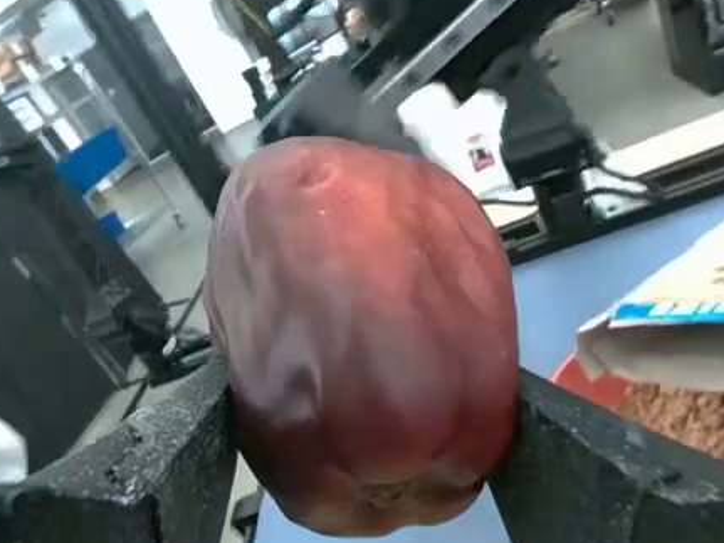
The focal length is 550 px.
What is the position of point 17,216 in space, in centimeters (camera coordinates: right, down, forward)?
(-166.8, -27.1, 244.0)

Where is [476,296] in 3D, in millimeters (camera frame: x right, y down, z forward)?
(18, 4, 87)

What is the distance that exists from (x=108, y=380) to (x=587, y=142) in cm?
271.0

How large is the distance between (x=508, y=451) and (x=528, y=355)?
0.474 meters

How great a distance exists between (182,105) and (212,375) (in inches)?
22.50

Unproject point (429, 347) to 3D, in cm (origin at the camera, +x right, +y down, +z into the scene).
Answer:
(1.0, 1.1, 8.1)

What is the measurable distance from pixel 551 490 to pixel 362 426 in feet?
0.089

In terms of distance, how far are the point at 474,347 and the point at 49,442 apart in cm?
282.9

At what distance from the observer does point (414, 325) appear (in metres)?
0.081

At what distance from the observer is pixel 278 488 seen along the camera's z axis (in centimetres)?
9.0

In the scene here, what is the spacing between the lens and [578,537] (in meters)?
0.071

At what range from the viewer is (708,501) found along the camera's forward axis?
5.4 centimetres

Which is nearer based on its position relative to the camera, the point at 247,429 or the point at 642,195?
the point at 247,429

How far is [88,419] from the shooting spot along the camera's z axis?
2.548 metres

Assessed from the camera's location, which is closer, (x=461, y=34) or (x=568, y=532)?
(x=568, y=532)

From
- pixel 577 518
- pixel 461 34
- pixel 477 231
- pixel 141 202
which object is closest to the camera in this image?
pixel 577 518

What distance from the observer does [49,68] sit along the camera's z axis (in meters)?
3.557

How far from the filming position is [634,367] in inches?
12.57

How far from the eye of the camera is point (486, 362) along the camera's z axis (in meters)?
0.084

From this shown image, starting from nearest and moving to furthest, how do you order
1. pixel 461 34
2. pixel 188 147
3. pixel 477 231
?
pixel 477 231 < pixel 461 34 < pixel 188 147

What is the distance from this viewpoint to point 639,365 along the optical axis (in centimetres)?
31.8

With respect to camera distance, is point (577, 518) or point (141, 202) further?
point (141, 202)

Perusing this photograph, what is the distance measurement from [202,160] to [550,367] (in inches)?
16.90
